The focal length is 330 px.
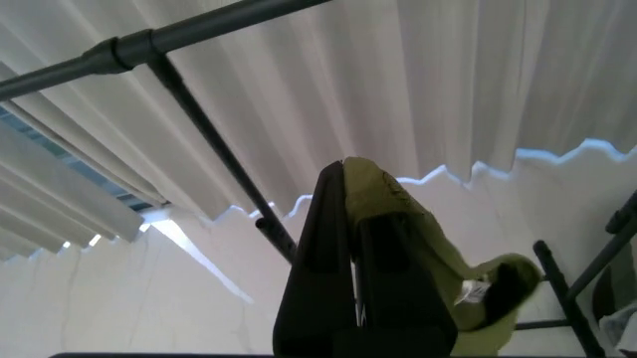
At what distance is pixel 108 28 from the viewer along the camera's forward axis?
0.920 meters

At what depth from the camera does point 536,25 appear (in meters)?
0.894

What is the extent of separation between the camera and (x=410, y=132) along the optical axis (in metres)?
1.242

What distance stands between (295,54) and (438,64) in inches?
18.05

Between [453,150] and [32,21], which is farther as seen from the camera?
[453,150]

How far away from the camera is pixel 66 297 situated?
5.403 ft

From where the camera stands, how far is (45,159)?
138.2 centimetres

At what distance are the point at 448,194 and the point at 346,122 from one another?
0.577m

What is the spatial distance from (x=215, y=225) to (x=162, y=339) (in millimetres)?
554

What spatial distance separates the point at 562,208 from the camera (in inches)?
48.34

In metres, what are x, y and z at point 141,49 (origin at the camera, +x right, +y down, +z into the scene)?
(-0.198, -0.148, 0.357)

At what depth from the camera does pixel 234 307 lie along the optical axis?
136.6cm

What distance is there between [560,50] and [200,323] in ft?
5.407

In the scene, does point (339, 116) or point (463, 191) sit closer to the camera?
point (339, 116)

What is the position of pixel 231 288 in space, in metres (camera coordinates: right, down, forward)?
(-0.385, 0.477, 1.423)

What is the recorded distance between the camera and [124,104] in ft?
3.768

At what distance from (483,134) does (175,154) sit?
4.077 feet

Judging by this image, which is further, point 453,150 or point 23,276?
point 23,276

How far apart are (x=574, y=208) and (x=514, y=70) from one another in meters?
0.608

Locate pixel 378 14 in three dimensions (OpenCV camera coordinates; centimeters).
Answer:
(17.0, -47.2, 90.8)

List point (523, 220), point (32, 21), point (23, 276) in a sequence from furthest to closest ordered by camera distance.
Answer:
point (23, 276) > point (523, 220) > point (32, 21)

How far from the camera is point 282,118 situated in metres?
1.206

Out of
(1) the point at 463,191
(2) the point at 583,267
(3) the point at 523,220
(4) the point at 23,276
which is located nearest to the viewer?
(2) the point at 583,267
